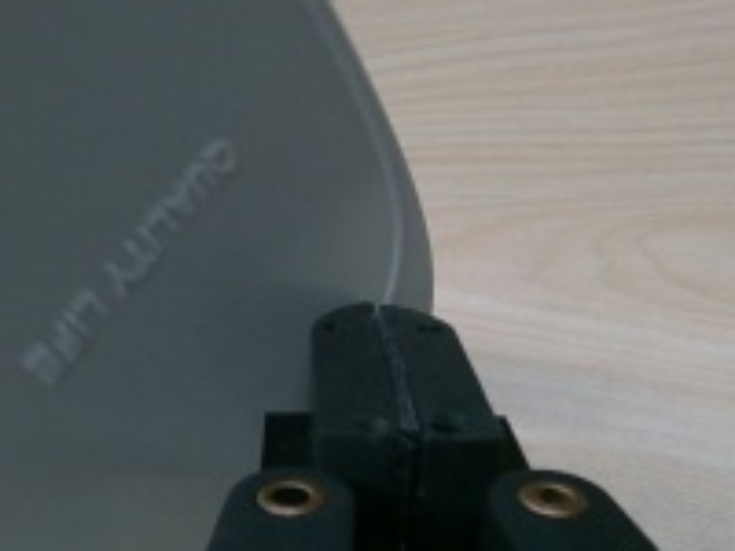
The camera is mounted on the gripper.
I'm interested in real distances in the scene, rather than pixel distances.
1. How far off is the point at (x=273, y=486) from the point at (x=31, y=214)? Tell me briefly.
The distance is about 38 mm.
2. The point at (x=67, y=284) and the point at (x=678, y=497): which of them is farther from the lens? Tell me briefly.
Farther: the point at (x=678, y=497)
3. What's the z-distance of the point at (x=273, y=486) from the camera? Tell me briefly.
Close to 73 mm.
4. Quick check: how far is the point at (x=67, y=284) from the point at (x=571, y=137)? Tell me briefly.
Somewhere around 230 mm.
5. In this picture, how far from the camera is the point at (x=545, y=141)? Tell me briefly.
The camera is 290 mm from the point at (x=545, y=141).
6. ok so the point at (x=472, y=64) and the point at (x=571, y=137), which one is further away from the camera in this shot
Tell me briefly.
The point at (x=472, y=64).
